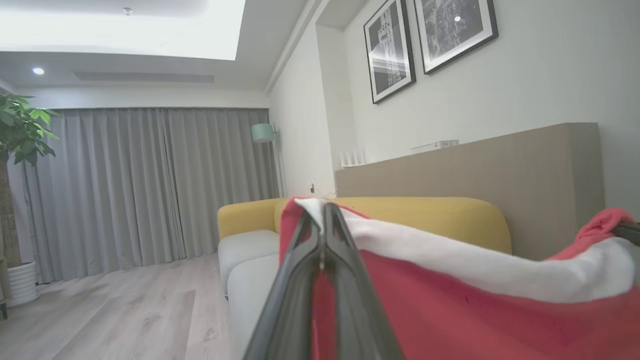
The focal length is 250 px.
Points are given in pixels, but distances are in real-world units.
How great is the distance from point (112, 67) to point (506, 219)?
12.871 ft

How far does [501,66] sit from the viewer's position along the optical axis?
3.531 feet

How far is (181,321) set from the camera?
1.576 m

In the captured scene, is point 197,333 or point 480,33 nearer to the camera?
point 480,33

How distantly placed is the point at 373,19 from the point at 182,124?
2.878 metres

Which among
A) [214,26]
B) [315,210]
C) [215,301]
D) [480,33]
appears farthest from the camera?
[214,26]

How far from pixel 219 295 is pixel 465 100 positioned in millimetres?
2160

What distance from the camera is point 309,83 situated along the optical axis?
2.335 m

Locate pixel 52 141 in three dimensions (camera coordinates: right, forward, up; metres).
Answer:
(-3.267, 2.803, 0.603)

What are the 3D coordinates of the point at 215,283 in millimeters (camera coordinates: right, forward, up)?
(-962, 2224, -854)

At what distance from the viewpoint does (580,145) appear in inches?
27.80

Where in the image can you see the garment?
(449, 309)

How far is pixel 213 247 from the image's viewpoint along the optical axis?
3.487 m

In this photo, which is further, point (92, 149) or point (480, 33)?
point (92, 149)

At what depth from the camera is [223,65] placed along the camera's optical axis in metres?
3.031

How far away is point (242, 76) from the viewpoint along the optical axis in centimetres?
337.3

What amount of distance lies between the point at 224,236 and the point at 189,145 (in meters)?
1.559

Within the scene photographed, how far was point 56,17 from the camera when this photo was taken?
1.922 meters
